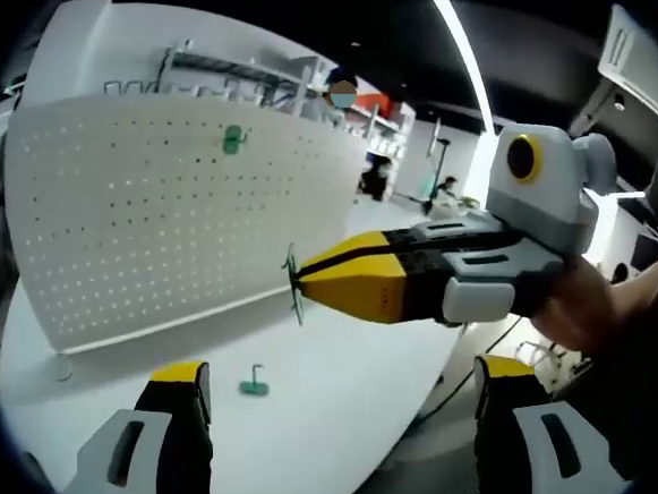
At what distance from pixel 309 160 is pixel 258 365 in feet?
1.204

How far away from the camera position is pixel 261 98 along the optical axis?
2.024 m

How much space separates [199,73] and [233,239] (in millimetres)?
2624

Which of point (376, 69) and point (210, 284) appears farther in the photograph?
point (376, 69)

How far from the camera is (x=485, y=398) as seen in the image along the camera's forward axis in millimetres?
63

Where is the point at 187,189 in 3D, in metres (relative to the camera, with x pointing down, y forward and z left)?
(-0.082, 0.295, 0.203)

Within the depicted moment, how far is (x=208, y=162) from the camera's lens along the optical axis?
30.2 cm

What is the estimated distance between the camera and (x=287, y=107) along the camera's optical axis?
257.2 cm

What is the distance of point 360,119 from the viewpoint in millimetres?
3529

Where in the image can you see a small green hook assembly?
(295, 287)

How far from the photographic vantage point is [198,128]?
0.870 ft

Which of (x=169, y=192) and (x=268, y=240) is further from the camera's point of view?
(x=268, y=240)

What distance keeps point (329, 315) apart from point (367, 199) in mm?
1555

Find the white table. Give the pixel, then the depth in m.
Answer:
(347, 409), 0.296 m

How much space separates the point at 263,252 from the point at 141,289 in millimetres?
244

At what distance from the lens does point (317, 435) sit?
0.248 metres

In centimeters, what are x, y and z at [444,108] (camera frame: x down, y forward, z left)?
(-294.8, 404.2, -240.2)

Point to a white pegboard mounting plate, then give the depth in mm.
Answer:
[144,222], 261 mm

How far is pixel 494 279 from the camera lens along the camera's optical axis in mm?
81

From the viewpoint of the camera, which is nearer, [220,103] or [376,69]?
[220,103]
